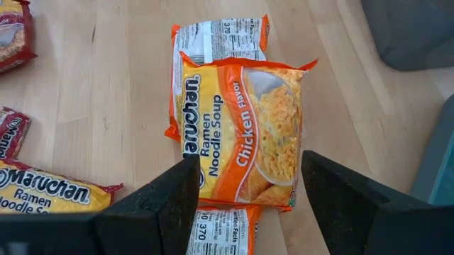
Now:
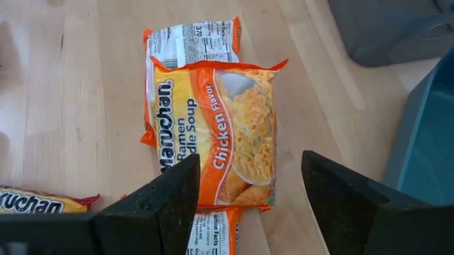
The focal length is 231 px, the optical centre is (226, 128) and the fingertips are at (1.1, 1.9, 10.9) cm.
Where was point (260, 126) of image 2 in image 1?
[286, 126]
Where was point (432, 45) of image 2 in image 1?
out of view
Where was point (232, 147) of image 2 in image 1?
[256, 145]
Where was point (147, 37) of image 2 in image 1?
[175, 33]
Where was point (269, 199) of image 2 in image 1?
[290, 200]
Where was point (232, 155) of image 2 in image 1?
[256, 153]
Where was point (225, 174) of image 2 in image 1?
[248, 172]
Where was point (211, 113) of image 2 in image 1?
[237, 110]
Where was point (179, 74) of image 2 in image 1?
[207, 69]
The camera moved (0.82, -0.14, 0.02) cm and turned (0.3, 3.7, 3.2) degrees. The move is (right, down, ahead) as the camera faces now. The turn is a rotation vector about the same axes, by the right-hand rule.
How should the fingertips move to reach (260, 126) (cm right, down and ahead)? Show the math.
Match in image 1: (286, 126)
Lens distortion: small
Without the rotation = (286, 126) rotated by (-0.3, -3.7, -3.2) degrees = (270, 124)
Shift in x = 270 − 260 = 10 px
Pixels from centre = 270 − 226 = 44 px
Depth = (focal length × move right − pixels from centre × move ahead) / shift = (231 × 0.82 − 44 × 0.02) / 10 = (189.42 − 0.88) / 10 = 188.54 / 10 = 18.9 cm
Right of the camera = (x − centre x) × depth / focal length = (260 − 226) × 18.9 / 231 = 2.8 cm
Down from the camera = (y − centre y) × depth / focal length = (126 − 128) × 18.9 / 231 = -0.2 cm
From the fingertips = (right, down, depth) − fingertips = (2.8, -0.2, 18.9) − (1.1, 1.9, 10.9) = (1.7, -2.1, 8.0) cm
Between the fingers? no
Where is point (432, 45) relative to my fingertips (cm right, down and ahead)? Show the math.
Match in image 1: out of view, so can't triangulate
Depth by eye ≈ 22.3 cm
Right of the camera ≈ 20.1 cm
Down from the camera ≈ -8.1 cm
From the fingertips = (right, down, depth) − fingertips = (20.1, -8.1, 22.3) − (1.1, 1.9, 10.9) = (19.0, -10.0, 11.4) cm
Between the fingers? no
